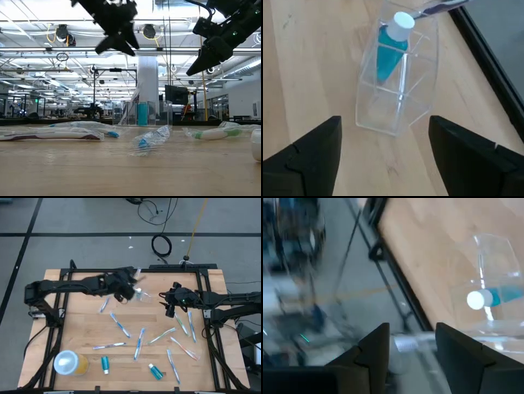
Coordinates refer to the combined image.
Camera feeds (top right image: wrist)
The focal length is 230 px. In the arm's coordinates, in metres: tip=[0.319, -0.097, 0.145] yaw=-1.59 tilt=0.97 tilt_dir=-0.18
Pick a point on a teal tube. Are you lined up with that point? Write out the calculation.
Teal tube: pixel (388, 50)
Spot straight below the gripper: (340, 184)
Error right in the image ≈ 0.036 m
Error up in the image ≈ 0.126 m
Image right, in the arm's axes = (cos(yaw), sin(yaw)) = (cos(-1.59), sin(-1.59)) = (-0.019, -1.000)
Image up, in the arm's axes = (-sin(yaw), cos(yaw)) = (1.000, -0.019)
Move = error right × image right + error up × image up = 0.036 × (-0.019, -1.000) + 0.126 × (1.000, -0.019) = (0.125, -0.038) m
New position = tip + move = (0.319, -0.097) + (0.125, -0.038) = (0.444, -0.135) m
Length of the move = √(0.125² + (-0.038)²) = 0.131 m
Lined up (within 0.02 m)? 0.131 ≥ 0.02, so no
